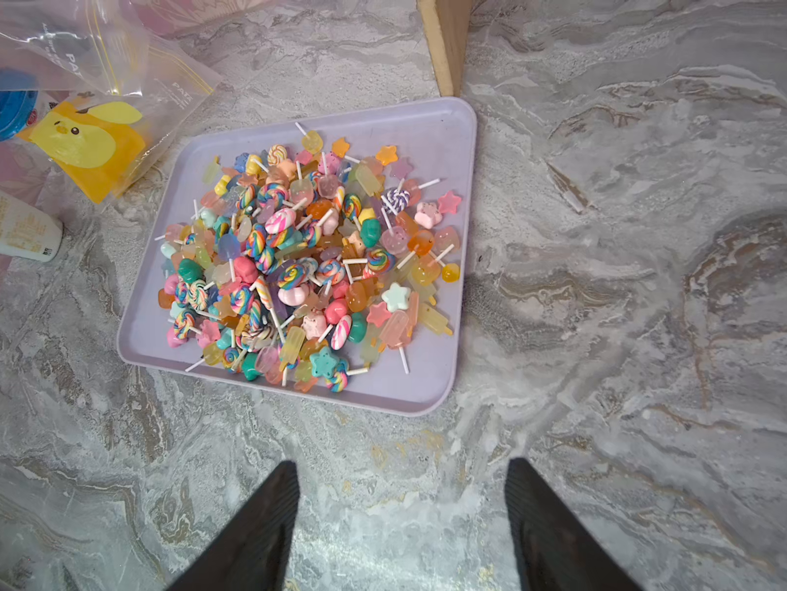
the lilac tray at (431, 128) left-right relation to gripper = Right.
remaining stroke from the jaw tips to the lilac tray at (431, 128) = 29.1 cm.
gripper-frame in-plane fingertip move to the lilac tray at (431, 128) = 3.1 cm right; 7.5 cm up.
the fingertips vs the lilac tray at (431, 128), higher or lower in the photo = Lower.
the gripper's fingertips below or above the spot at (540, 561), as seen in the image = Above.
